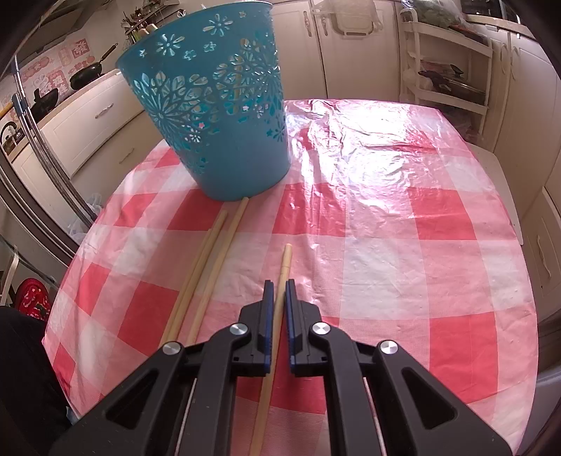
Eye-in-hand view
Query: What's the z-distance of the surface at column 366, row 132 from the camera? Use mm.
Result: approx. 225 millimeters
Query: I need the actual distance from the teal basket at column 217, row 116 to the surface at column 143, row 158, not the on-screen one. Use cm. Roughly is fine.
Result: approx. 139 centimeters
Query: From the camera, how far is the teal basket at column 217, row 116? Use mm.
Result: approx. 125 millimeters
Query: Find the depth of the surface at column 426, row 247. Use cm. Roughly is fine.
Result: approx. 13 centimeters
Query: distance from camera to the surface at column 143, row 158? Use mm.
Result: approx. 1134 millimeters
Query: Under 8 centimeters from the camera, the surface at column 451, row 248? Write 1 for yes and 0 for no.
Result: 0
